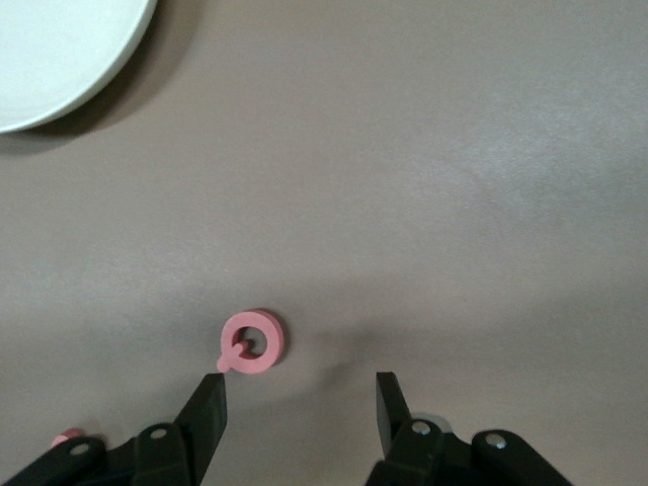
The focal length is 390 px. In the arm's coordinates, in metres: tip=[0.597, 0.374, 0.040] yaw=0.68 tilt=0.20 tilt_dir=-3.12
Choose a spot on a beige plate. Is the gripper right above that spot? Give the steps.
Beige plate: pixel (51, 52)
Where the gripper would land: (318, 357)
Offset right in the picture: about -0.152 m
Offset up in the picture: about 0.173 m
Picture right, in the arm's axes = (cos(yaw), sin(yaw)) = (cos(0.68), sin(0.68)) = (0.778, 0.629)
Picture up, in the arm's axes = (-sin(yaw), cos(yaw)) = (-0.629, 0.778)
Move = offset right * picture right + offset up * picture up = -0.152 * (0.778, 0.629) + 0.173 * (-0.629, 0.778) = (-0.227, 0.039) m
Target = tip + move = (0.597, 0.374) + (-0.227, 0.039) = (0.370, 0.413) m
Distance to move = sqrt((-0.227)^2 + 0.039^2) = 0.230 m
Lined up (within 0.02 m)? 0.230 >= 0.02, so no
